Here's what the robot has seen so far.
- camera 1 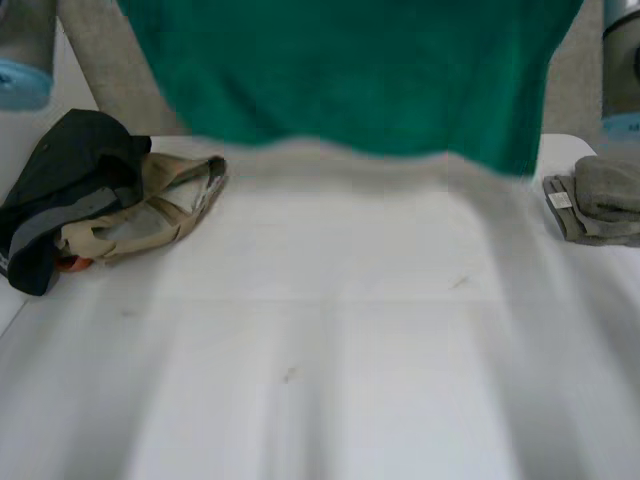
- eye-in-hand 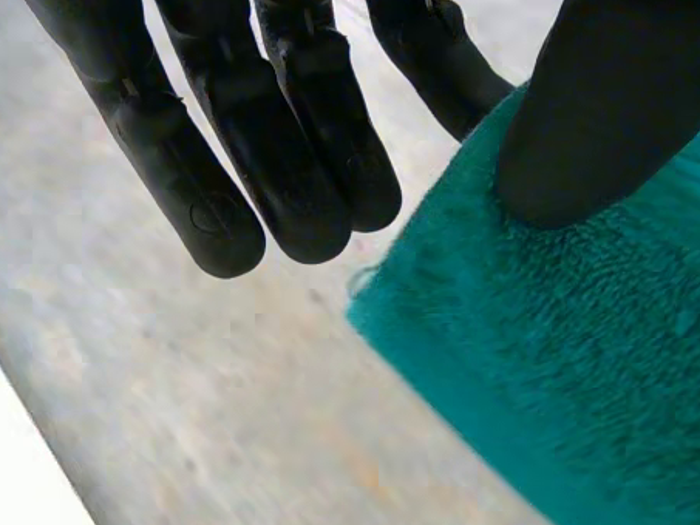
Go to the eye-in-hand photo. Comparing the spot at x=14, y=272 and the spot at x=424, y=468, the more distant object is the spot at x=14, y=272.
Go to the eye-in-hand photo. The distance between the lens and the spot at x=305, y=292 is 57.9 centimeters.
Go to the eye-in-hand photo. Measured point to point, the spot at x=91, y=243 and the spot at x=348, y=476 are 36.7 centimeters apart.
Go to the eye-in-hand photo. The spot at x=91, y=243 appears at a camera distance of 65.8 centimeters.
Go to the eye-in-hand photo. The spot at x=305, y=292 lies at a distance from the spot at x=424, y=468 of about 19.3 centimeters.
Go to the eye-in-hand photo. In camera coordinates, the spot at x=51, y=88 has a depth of 72.1 centimeters.
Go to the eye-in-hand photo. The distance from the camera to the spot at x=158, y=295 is 62.3 centimeters.
